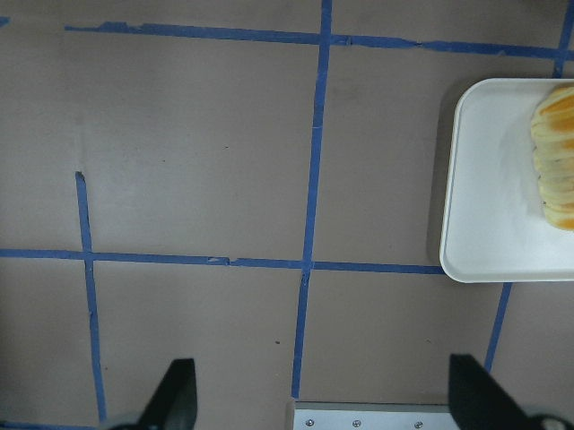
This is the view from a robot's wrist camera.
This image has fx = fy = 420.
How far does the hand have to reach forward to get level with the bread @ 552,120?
Roughly 253 millimeters ahead of the tips.

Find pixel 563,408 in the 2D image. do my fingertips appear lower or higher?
In the 2D image, the fingertips appear higher than pixel 563,408.

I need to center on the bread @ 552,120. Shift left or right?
It's right for the bread @ 552,120.

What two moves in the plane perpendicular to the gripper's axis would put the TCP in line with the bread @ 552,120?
It's 240 millimeters right and 121 millimeters up in the gripper's frame.

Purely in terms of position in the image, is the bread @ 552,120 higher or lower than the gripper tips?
The bread @ 552,120 is higher in the image.

